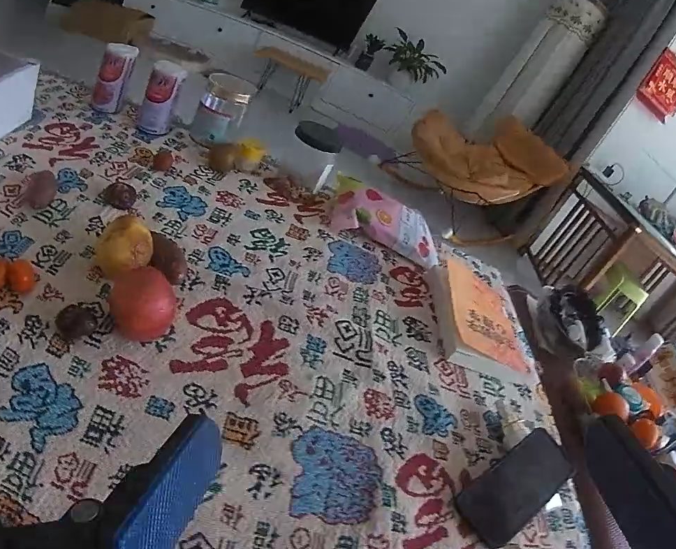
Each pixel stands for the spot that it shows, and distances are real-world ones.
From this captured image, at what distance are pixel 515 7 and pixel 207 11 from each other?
214.0cm

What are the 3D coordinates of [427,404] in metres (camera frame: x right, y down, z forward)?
(0.103, 0.153, 0.481)

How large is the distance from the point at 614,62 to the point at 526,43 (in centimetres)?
65.4

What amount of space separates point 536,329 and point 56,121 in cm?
102.6

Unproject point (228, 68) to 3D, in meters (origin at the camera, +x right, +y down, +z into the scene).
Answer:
(-0.806, -1.435, 2.721)

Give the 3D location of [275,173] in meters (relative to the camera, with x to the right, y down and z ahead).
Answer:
(-0.116, -0.182, 0.762)

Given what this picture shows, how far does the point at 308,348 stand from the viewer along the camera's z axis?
1.563 ft

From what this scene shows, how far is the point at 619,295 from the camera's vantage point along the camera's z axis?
1.847 metres

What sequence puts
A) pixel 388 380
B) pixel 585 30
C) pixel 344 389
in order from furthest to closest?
pixel 585 30
pixel 388 380
pixel 344 389

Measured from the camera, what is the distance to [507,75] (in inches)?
100.49

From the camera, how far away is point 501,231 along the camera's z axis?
2603 millimetres

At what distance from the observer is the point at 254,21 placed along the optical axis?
266.9 cm

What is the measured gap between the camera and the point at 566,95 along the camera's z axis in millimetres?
2362

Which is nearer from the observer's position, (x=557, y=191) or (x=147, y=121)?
(x=147, y=121)

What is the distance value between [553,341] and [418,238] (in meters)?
0.398

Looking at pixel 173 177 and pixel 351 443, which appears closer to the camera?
pixel 351 443

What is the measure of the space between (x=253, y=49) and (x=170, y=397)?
2.859m

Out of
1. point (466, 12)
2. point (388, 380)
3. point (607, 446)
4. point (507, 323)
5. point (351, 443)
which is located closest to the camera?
point (607, 446)

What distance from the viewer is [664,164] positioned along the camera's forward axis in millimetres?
2128

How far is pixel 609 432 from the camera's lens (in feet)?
0.273

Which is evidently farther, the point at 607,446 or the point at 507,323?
the point at 507,323

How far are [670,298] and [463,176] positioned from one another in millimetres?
2094

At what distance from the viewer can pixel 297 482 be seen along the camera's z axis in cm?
34.3
